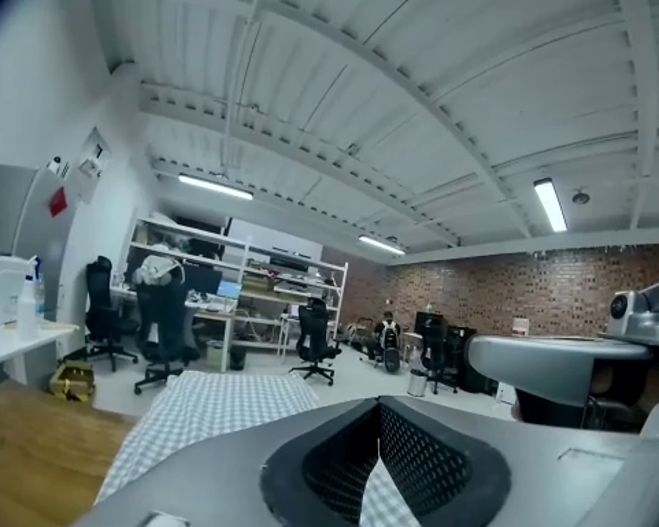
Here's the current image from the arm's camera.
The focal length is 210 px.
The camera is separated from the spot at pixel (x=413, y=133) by 1.8 m.
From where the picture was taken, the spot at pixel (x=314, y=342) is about 2.5 m away.
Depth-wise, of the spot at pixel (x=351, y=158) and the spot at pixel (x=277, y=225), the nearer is the spot at pixel (x=351, y=158).
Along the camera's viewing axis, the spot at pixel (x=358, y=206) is 3.6 m out.
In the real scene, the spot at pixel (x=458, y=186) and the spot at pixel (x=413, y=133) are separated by 1.0 m, point to point.
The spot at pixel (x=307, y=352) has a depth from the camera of 2.4 m.
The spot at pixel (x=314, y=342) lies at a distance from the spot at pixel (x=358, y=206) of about 2.4 m.
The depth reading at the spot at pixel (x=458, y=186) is 2.3 m.
